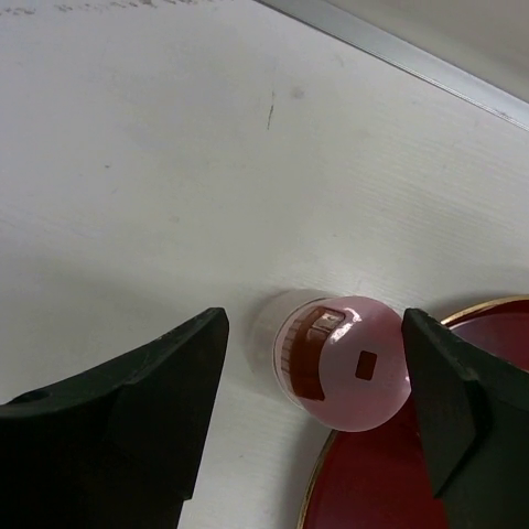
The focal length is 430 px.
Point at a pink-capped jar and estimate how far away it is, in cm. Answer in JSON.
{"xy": [336, 347], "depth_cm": 14.1}
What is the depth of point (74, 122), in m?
0.237
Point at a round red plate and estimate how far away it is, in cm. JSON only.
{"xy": [370, 484], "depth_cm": 24.7}
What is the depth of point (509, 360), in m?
0.275
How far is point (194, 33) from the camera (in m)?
0.257
